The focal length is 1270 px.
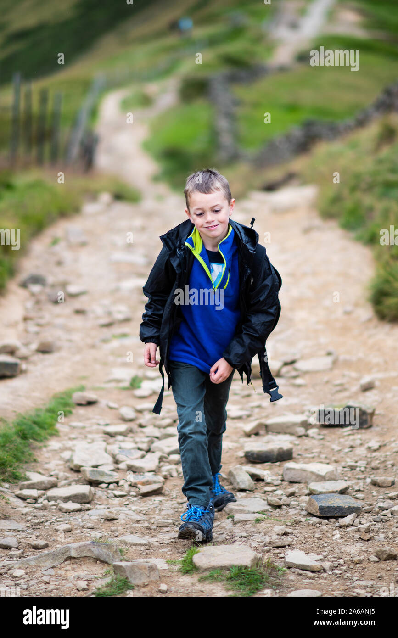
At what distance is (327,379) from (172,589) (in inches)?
278

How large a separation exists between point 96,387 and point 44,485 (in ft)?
13.2

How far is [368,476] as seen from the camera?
27.9 ft

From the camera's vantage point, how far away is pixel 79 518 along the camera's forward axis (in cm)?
741

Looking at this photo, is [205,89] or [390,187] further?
[205,89]

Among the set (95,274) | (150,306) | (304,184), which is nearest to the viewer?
(150,306)

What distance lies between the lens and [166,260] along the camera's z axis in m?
6.90

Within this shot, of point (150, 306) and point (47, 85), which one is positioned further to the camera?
point (47, 85)

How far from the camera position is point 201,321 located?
6.95 meters

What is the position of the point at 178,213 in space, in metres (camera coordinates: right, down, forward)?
(-0.45, -2.29, 27.64)

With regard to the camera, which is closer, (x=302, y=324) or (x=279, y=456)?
(x=279, y=456)

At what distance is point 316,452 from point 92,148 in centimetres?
2552

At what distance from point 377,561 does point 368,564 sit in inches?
2.5

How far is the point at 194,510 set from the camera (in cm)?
680

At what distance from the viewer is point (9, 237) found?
18.8m

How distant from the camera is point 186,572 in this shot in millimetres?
5871

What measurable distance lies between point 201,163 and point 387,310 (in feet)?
88.0

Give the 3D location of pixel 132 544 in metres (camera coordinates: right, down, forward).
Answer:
(-0.35, 1.18, 6.62)

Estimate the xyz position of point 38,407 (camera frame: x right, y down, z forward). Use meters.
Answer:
(-1.34, 0.74, 10.59)

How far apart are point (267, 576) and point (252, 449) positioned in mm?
3767

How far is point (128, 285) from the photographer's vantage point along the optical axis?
18.3 meters

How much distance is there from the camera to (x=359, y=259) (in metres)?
18.1

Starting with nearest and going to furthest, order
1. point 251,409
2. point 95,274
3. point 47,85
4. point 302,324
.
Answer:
point 251,409 < point 302,324 < point 95,274 < point 47,85
